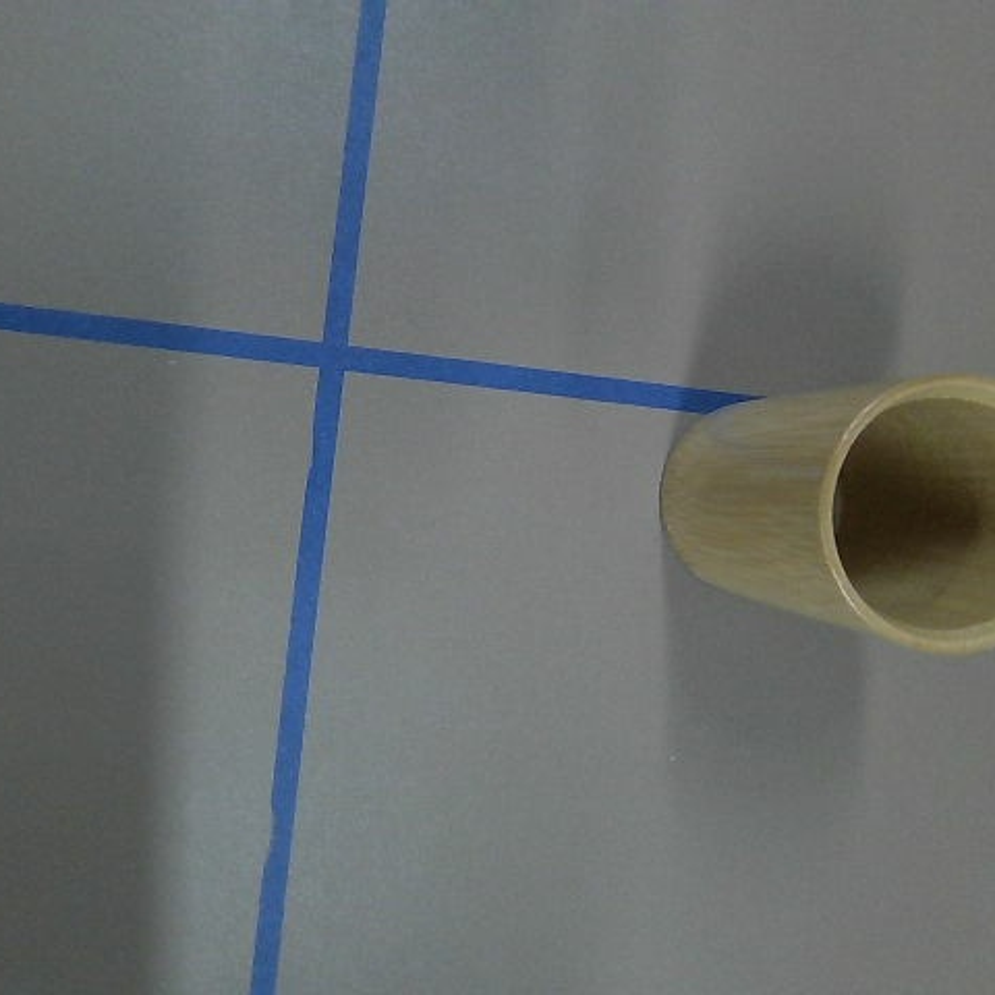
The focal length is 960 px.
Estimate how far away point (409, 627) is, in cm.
38.9
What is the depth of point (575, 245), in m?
0.392
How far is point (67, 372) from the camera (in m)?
0.371
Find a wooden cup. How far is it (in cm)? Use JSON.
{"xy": [977, 529], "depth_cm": 32.4}
